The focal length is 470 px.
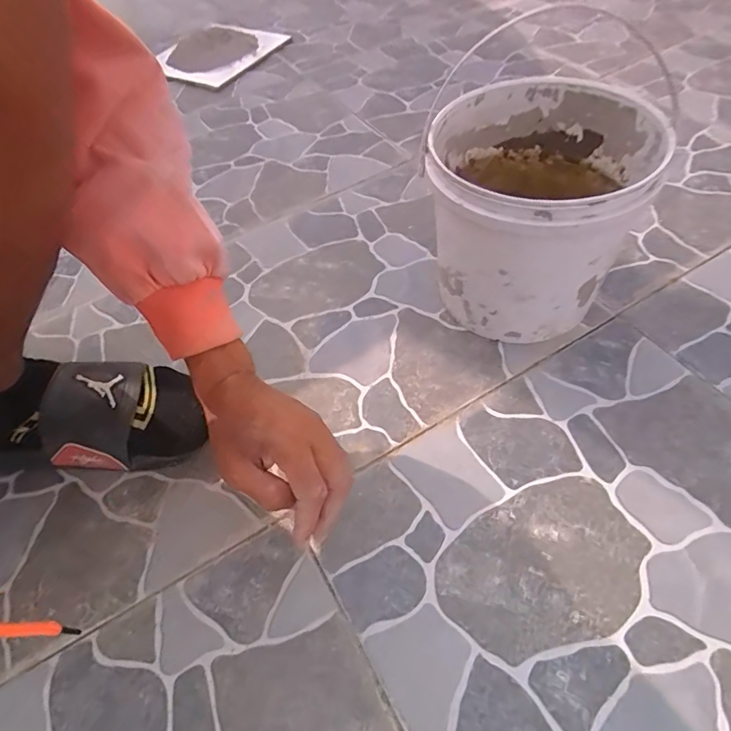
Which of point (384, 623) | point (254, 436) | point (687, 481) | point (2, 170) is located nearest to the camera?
point (2, 170)

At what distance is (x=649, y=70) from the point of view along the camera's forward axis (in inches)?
37.12

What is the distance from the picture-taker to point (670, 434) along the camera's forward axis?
43.0 centimetres

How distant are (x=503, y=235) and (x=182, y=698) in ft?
1.43

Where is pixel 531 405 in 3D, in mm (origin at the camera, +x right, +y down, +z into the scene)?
(165, 40, 462)

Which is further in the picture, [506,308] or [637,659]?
[506,308]

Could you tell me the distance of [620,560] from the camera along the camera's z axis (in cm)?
37.2

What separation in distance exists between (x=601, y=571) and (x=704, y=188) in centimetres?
58.9

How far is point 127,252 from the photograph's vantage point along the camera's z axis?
318 millimetres

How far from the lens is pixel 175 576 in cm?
40.1

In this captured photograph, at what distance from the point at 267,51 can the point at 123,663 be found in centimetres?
106.5

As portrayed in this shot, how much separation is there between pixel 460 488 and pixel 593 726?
0.18 m

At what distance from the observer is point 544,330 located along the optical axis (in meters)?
0.49

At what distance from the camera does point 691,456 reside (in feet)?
1.37

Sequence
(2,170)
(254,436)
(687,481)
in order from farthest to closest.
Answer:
(687,481), (254,436), (2,170)

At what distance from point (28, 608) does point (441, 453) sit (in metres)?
0.38

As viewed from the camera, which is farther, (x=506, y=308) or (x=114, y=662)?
(x=506, y=308)

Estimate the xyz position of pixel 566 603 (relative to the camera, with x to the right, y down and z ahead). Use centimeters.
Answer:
(15.5, 18.3, 35.9)

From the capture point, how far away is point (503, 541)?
391 millimetres

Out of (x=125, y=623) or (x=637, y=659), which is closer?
(x=637, y=659)

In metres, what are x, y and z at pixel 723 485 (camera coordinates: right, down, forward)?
(0.307, 0.103, 0.400)

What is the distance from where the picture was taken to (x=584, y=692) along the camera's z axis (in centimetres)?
32.6

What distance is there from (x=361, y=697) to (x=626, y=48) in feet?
3.95
